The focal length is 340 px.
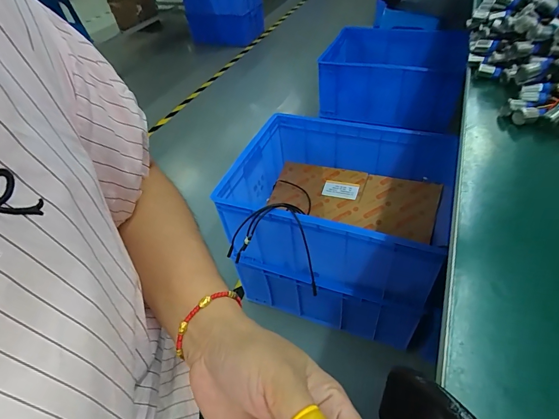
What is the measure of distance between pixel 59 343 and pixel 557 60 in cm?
61.1

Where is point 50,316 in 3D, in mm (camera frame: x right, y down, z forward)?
(-112, 52, 168)

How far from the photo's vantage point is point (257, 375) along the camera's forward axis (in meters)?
0.199

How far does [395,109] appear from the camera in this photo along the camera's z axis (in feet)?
4.261

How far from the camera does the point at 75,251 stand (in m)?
0.183

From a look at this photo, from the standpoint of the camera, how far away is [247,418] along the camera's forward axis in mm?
219

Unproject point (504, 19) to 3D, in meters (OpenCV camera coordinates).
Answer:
(0.342, -0.289, 0.520)

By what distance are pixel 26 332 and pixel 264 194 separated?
2.862 feet

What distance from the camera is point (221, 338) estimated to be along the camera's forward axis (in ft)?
0.748

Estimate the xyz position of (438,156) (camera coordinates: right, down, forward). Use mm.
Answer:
(421, -141, 907)

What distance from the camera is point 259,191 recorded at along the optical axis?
99.6 cm

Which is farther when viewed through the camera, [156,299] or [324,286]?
[324,286]

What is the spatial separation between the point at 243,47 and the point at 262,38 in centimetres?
23.1

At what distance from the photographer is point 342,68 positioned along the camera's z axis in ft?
4.166

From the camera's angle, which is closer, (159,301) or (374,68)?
(159,301)

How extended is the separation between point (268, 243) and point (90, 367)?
0.698m

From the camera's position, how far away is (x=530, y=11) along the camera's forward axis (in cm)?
49.3

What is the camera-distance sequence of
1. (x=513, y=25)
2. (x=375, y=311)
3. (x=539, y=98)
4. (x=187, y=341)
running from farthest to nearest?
1. (x=375, y=311)
2. (x=513, y=25)
3. (x=539, y=98)
4. (x=187, y=341)

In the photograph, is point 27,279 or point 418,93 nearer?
point 27,279

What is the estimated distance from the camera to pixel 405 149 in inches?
37.18

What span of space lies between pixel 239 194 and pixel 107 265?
692mm

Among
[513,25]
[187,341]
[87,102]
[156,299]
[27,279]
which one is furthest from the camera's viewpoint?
[513,25]

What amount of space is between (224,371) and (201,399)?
0.105 ft
